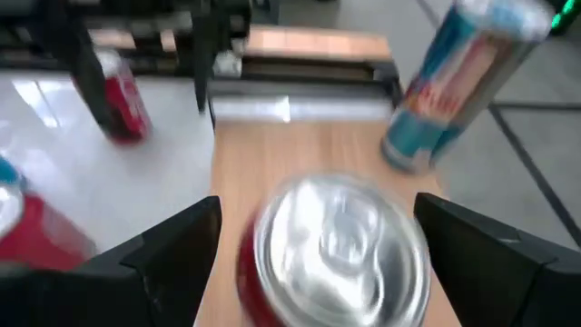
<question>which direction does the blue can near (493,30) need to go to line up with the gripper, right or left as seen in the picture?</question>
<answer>Left</answer>
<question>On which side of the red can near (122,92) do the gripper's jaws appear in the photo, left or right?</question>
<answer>Right</answer>
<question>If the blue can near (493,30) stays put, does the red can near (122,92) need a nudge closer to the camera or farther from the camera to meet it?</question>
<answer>Closer</answer>
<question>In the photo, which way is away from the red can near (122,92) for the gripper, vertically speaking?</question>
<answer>Down</answer>
